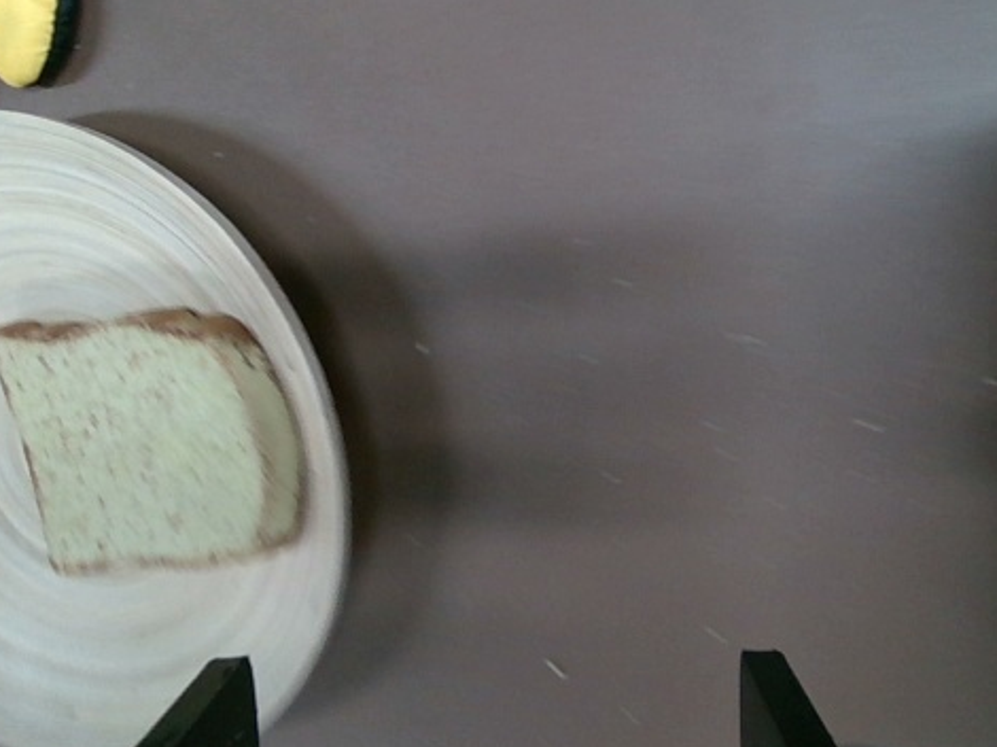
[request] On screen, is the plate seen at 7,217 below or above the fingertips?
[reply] above
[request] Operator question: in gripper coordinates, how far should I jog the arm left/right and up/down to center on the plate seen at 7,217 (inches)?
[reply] 8.6 inches left, 4.0 inches up
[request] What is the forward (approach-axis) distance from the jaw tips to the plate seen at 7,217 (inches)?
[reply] 7.8 inches
